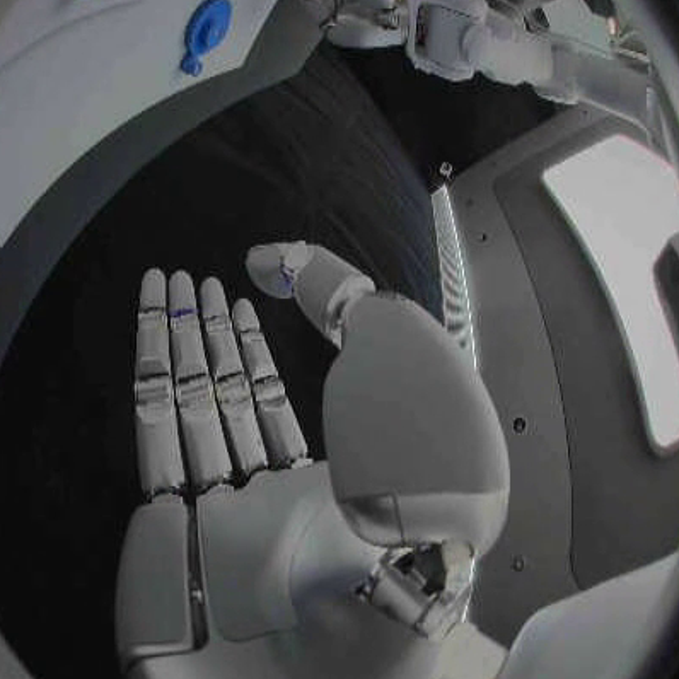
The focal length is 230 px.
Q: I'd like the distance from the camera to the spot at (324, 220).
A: about 0.932 meters
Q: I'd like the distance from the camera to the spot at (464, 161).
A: about 2.284 meters
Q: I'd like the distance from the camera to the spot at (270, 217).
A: about 0.724 meters
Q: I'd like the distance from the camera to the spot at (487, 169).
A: about 2.052 meters
